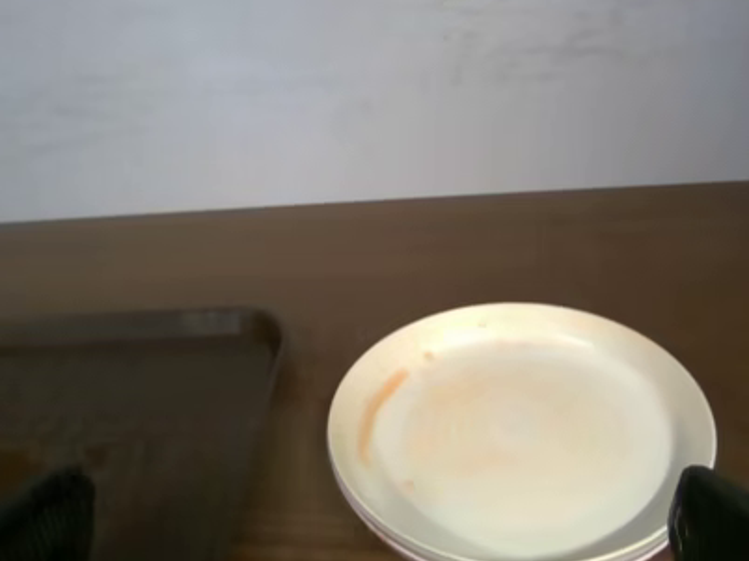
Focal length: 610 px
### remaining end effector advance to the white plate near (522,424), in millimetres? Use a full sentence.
Counting only the direction the gripper points, the white plate near (522,424) is ahead of the jaw tips by 191 mm.

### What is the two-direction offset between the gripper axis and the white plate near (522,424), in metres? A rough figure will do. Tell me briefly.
Shift 0.08 m right and 0.14 m down.

